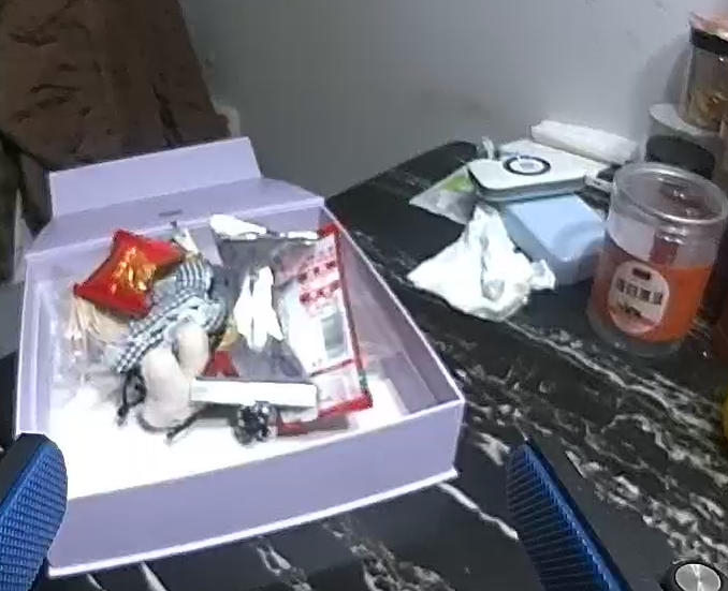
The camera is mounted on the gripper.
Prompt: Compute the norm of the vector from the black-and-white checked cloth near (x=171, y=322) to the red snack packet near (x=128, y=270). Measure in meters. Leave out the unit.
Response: 0.060

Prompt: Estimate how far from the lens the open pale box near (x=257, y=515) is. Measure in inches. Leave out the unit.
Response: 12.5

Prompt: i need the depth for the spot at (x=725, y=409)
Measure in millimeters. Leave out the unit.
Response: 365

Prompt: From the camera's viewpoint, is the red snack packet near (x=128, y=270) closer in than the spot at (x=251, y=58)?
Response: Yes

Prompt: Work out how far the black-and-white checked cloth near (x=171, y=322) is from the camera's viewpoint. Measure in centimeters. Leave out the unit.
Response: 36.2

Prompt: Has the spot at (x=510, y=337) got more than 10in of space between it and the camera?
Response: Yes

